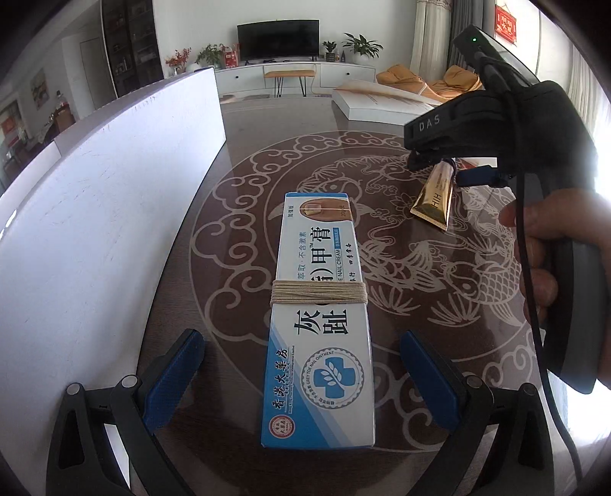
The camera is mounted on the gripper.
the gold tube is the destination; in depth from the camera, the blue-and-white ointment box near (321, 321) goes farther
Looking at the image, the blue-and-white ointment box near (321, 321) is positioned relative to the gold tube in this vertical direction: down.
Since the blue-and-white ointment box near (321, 321) won't move, the gold tube must go to the left in the image to meet it.
